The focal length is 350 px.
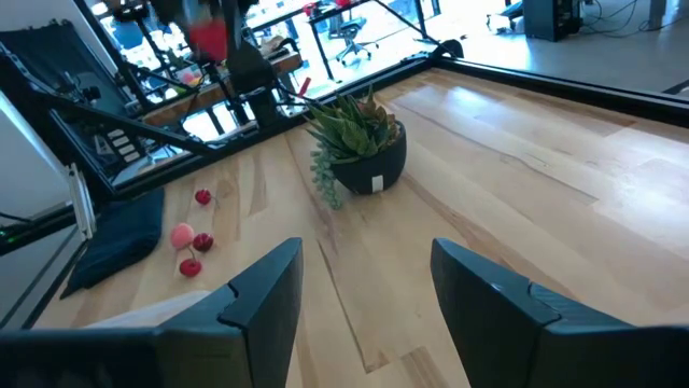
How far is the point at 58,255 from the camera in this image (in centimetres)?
58.0

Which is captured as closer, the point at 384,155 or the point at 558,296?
the point at 558,296

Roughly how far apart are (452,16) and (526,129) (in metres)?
4.467

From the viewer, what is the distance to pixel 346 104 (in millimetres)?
364

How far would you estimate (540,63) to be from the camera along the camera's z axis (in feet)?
9.883

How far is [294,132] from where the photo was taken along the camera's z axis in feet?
2.290

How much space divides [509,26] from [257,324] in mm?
4671

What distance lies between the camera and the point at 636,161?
31.5 cm

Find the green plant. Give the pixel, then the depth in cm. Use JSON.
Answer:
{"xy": [361, 135], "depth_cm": 35.8}

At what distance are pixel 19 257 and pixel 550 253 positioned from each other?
85.1 centimetres

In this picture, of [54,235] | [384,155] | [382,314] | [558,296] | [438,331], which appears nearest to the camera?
[558,296]

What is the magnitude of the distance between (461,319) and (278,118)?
2.225 ft

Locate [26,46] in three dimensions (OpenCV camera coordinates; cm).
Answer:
(-295.6, -138.0, 322.6)

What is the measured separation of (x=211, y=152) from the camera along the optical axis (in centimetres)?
70.9

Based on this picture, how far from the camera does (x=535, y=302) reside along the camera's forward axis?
2.60 inches

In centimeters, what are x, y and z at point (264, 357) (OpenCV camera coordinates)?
(-1.5, 3.1, 6.6)

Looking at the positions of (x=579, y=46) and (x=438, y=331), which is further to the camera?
(x=579, y=46)

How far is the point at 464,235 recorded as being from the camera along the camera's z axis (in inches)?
12.24
